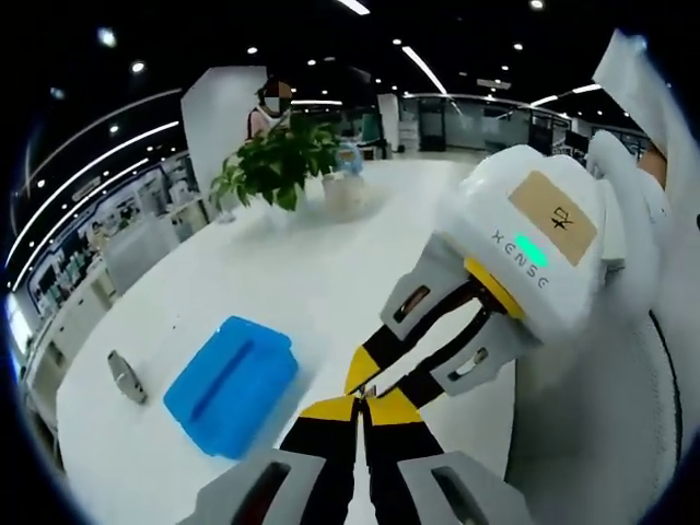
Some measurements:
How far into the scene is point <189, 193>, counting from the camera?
2336 millimeters

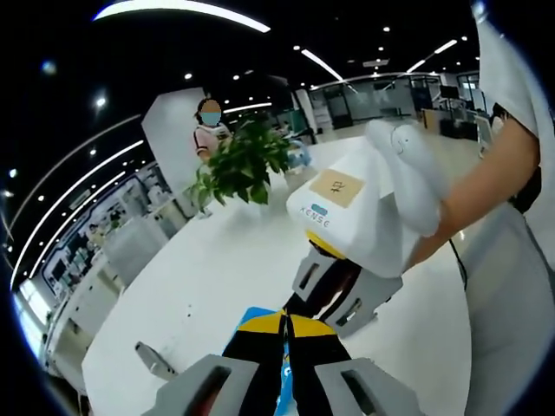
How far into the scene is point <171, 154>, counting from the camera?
2542 millimeters

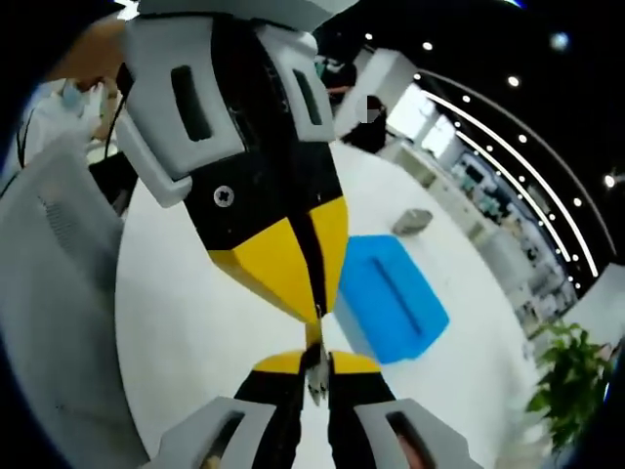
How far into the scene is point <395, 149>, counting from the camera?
2600 millimeters

